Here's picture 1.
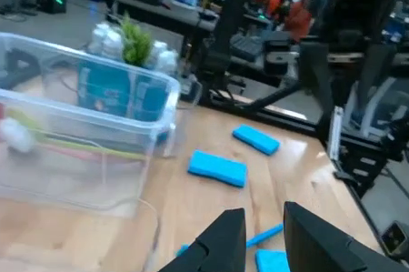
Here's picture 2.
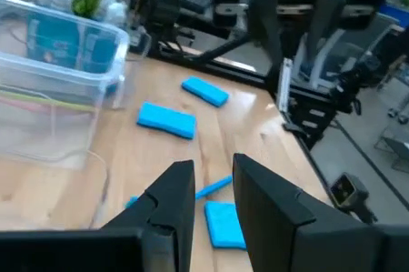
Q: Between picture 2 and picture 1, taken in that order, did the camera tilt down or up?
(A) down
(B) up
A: B
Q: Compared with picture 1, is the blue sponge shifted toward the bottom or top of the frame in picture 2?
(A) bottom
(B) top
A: B
